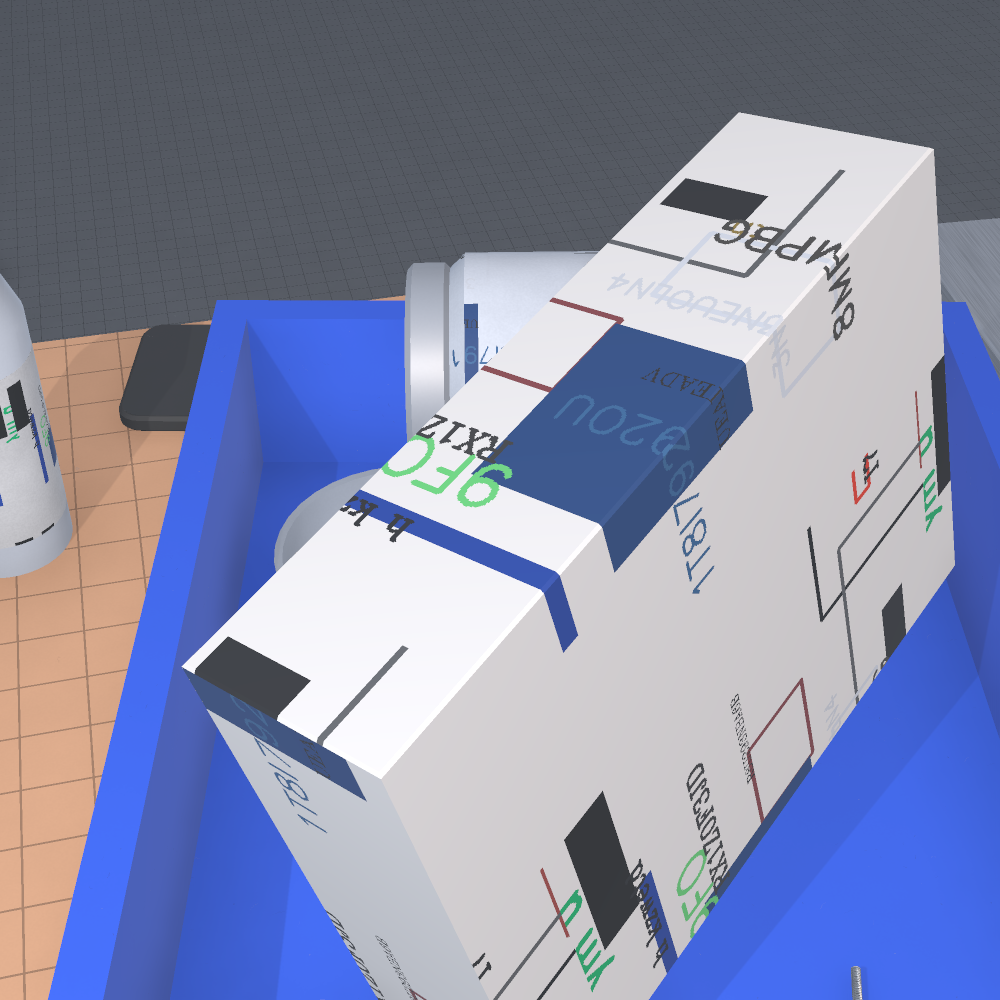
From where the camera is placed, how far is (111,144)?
101.73 inches

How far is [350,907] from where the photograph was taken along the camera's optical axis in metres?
0.376

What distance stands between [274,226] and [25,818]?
6.397 feet

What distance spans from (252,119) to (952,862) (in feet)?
7.741

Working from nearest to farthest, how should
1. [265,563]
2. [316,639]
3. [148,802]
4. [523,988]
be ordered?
1. [316,639]
2. [523,988]
3. [148,802]
4. [265,563]

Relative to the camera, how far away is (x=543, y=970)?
0.369m

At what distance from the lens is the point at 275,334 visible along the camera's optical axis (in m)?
0.614

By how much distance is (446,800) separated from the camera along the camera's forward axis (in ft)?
1.031

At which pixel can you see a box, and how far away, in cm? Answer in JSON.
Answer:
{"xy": [614, 585], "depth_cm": 34.0}

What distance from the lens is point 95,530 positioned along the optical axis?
2.054ft

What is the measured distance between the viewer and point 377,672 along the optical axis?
12.32 inches

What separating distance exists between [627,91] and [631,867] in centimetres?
250.8

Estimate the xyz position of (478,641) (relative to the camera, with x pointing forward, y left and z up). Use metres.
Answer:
(0.312, 0.004, -0.028)

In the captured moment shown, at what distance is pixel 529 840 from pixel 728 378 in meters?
0.113

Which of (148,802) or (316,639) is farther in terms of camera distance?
(148,802)

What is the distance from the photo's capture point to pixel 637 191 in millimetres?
2476

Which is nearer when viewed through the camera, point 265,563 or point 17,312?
point 17,312

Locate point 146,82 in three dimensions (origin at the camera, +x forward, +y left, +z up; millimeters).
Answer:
(2765, 630, 744)
